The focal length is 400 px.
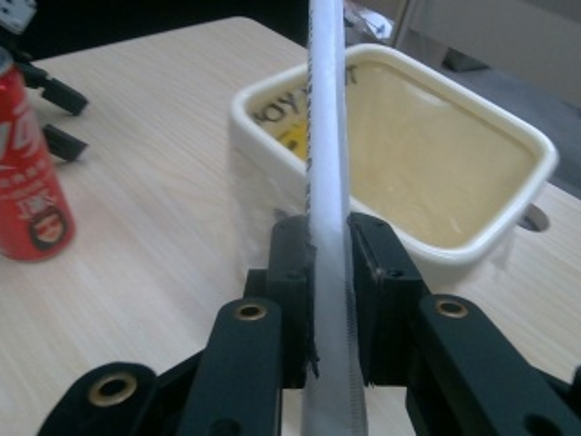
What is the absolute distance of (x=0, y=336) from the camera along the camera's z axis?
26.2 cm

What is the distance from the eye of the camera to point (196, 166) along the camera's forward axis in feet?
1.322

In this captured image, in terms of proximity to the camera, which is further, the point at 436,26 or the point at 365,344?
the point at 436,26

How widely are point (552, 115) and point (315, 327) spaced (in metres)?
2.575

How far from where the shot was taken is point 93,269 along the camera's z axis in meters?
0.306

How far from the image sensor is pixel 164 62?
0.531m

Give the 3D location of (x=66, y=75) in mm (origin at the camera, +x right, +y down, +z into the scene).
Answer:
(-274, -174, 480)

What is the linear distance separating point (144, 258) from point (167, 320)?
0.198ft

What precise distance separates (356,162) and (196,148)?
0.570 ft

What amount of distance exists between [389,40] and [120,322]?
6.059 feet

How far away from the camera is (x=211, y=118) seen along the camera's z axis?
461mm

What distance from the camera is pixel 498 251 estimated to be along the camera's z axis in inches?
15.05

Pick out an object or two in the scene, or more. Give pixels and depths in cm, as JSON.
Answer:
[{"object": "white wrapped straw", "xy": [327, 162], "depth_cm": 11.5}, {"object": "cream tub", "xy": [489, 246], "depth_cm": 17.9}]

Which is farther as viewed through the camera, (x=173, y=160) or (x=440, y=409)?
(x=173, y=160)

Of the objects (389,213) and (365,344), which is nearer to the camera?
(365,344)

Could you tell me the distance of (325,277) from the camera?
3.56 inches

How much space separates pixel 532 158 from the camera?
246mm

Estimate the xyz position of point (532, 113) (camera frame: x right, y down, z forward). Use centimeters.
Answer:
(131.2, -56.5, 211.8)
